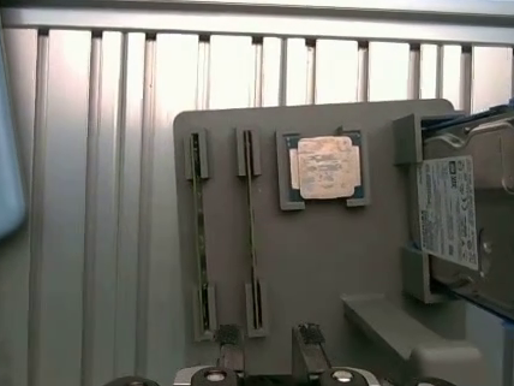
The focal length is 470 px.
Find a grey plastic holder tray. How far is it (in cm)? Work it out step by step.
Location: (326, 253)
Edge pixels: (313, 106), (324, 335)
Size in pixels = sqrt((324 - 313)**2 + (335 - 106)**2) = 229 px
True size ~ 16.6 cm
Distance from the camera = focal length * true size / size in pixels = 470 * 16.6 / 229 = 34.1 cm
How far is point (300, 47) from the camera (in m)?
0.354
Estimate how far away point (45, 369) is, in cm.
34.5
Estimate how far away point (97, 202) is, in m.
0.347
